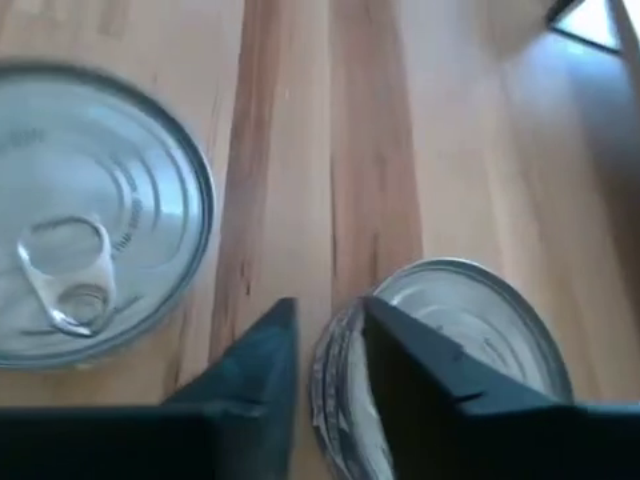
From the tips of the fingers, how far forward along the approach axis is the silver tin at pixel <18, 146>? -> Approx. 1.9 centimeters.
Looking at the image, is the silver tin at pixel <18, 146> situated on the gripper's left or right? -> From what I can see, left.
Vertically, in the gripper's view, how far is the silver tin at pixel <18, 146> from the jaws' center line? -> Moving 3.9 centimeters up aligns it.
